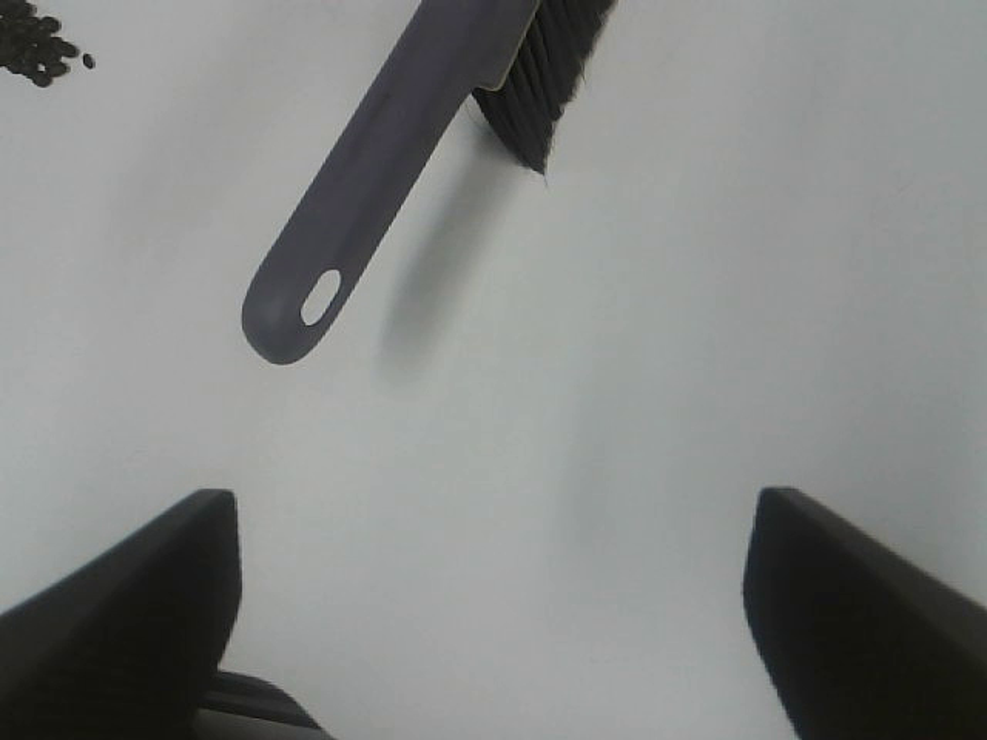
Q: What distance is the brush seen at (515, 54) from the camera at, in cm?
A: Around 33.1 cm.
Q: I need to line up with the brush seen at (515, 54). How far sideways, in cm?
A: 1.5 cm to the right.
